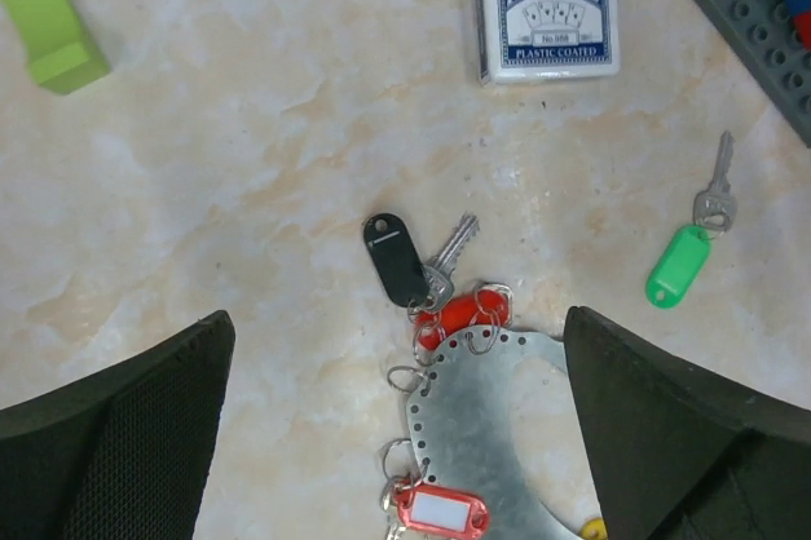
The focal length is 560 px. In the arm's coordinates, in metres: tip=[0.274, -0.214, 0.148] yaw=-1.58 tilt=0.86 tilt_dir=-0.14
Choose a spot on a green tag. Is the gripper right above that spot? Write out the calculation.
Green tag: pixel (681, 264)
Going straight down, the gripper lands at: (363, 281)
Gap right in the picture ~ 0.167 m
Gap up in the picture ~ 0.009 m
Picture right, in the arm's axes = (cos(yaw), sin(yaw)) = (cos(-1.58), sin(-1.58)) = (-0.009, -1.000)
Picture up, in the arm's axes = (-sin(yaw), cos(yaw)) = (1.000, -0.009)
Move = gap right * picture right + gap up * picture up = 0.167 * (-0.009, -1.000) + 0.009 * (1.000, -0.009) = (0.007, -0.167) m
Goal = tip + move = (0.274, -0.214) + (0.007, -0.167) = (0.281, -0.381) m
Distance to move = sqrt(0.007**2 + (-0.167)**2) = 0.167 m
Lined up (within 0.02 m)? 0.167 >= 0.02, so no
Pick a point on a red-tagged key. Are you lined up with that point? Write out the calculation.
Red-tagged key: pixel (440, 512)
Going straight down, the gripper lands at: (363, 281)
Gap right in the picture ~ 0.039 m
Gap up in the picture ~ -0.118 m
Picture right, in the arm's axes = (cos(yaw), sin(yaw)) = (cos(-1.58), sin(-1.58)) = (-0.009, -1.000)
Picture up, in the arm's axes = (-sin(yaw), cos(yaw)) = (1.000, -0.009)
Move = gap right * picture right + gap up * picture up = 0.039 * (-0.009, -1.000) + (-0.118) * (1.000, -0.009) = (-0.118, -0.038) m
Goal = tip + move = (0.274, -0.214) + (-0.118, -0.038) = (0.156, -0.252) m
Distance to move = sqrt((-0.118)**2 + (-0.038)**2) = 0.124 m
Lined up (within 0.02 m)? 0.124 >= 0.02, so no
